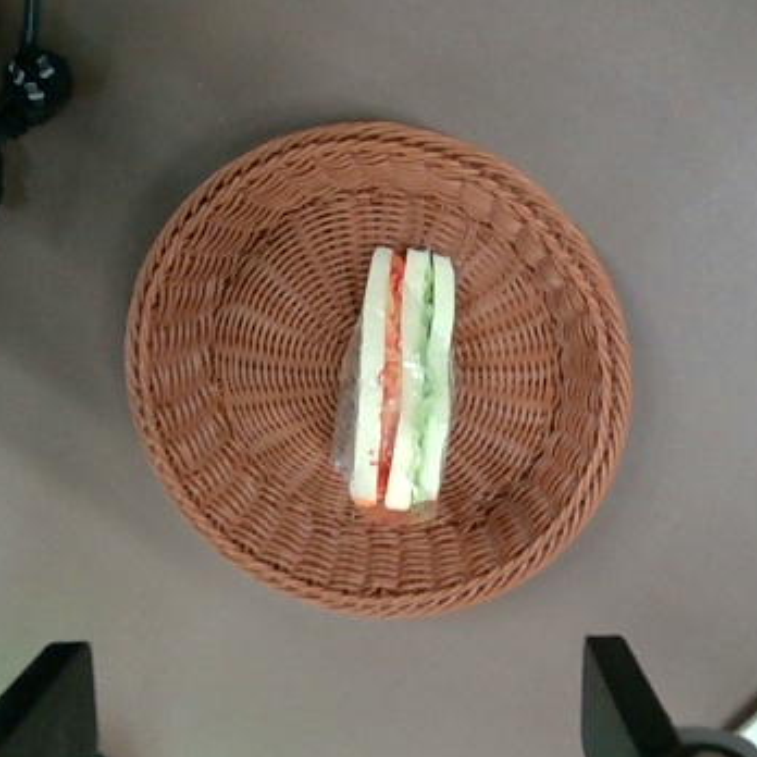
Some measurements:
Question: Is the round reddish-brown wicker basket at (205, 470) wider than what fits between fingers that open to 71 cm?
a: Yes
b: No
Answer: b: No

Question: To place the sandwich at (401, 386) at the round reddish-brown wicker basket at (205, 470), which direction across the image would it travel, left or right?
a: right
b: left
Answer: b: left

